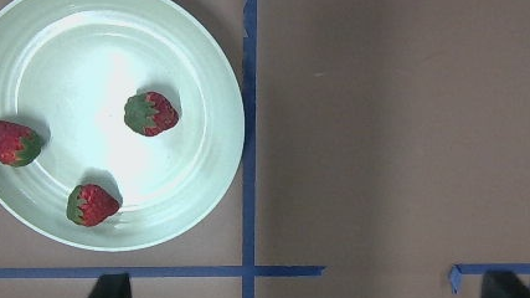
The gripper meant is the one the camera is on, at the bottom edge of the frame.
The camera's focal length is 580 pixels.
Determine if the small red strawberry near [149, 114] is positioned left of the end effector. yes
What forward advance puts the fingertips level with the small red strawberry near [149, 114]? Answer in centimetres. In the pointing direction, the distance still to close between the jaws and the small red strawberry near [149, 114] is 24.5 cm.
